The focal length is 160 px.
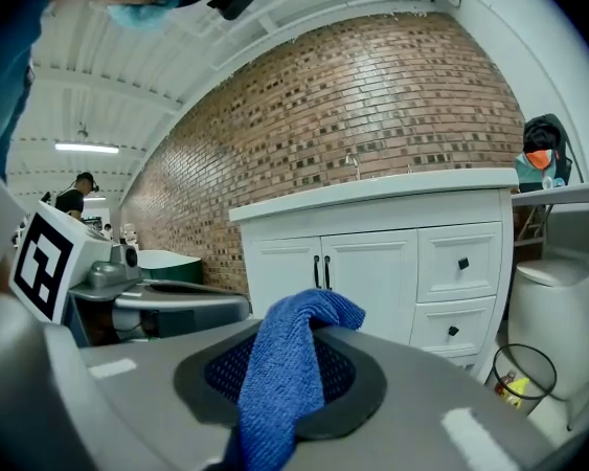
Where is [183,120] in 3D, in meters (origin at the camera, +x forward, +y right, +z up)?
(1.600, -1.483, 1.593)

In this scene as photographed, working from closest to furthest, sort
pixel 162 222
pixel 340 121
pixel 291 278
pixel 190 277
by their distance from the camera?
pixel 291 278 → pixel 340 121 → pixel 190 277 → pixel 162 222

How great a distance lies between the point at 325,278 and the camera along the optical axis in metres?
0.512

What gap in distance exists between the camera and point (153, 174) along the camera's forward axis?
2.114m

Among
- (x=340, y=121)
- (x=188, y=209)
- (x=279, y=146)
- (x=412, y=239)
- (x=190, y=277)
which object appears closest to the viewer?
(x=412, y=239)

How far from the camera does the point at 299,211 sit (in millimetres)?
537

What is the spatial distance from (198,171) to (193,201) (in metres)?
0.343

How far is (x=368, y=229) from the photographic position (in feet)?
1.474

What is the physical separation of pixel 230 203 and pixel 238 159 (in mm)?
384

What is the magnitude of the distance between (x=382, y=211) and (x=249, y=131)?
124.3cm

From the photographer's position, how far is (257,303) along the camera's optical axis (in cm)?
65.1

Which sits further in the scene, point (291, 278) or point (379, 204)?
point (291, 278)

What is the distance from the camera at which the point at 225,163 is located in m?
1.292

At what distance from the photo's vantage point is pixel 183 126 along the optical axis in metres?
1.597

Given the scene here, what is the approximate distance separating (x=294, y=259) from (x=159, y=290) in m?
0.468

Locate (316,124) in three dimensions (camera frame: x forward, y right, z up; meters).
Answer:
(0.927, 0.152, 0.737)

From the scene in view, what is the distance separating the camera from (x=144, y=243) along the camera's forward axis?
256.8cm

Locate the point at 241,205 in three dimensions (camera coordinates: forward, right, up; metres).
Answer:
(1.248, -0.438, 0.249)

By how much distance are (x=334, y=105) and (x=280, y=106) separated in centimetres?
41.3

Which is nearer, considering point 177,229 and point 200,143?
point 200,143

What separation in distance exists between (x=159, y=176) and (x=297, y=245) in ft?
9.205

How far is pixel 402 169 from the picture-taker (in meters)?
0.757

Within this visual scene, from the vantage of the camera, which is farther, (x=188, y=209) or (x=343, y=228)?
(x=188, y=209)
